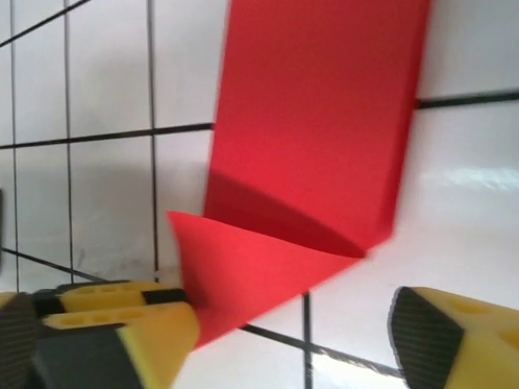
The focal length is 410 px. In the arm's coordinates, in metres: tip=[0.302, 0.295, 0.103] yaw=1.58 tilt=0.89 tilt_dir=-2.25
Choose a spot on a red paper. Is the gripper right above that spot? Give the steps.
Red paper: at (323, 53)
Where the gripper would land: (372, 254)
Error right in the picture ≈ -0.016 m
Error up in the picture ≈ 0.081 m
Picture right, in the arm's axes = (cos(yaw), sin(yaw)) = (cos(1.58), sin(1.58)) = (-0.009, 1.000)
Picture up, in the arm's axes = (-sin(yaw), cos(yaw)) = (-1.000, -0.009)
Move = error right * picture right + error up * picture up = -0.016 * (-0.009, 1.000) + 0.081 * (-1.000, -0.009) = (-0.081, -0.017) m
New position = tip + move = (0.302, 0.295) + (-0.081, -0.017) = (0.221, 0.278) m
Distance to move = sqrt((-0.081)^2 + (-0.017)^2) = 0.083 m
Lined up (within 0.02 m)? 0.083 >= 0.02, so no
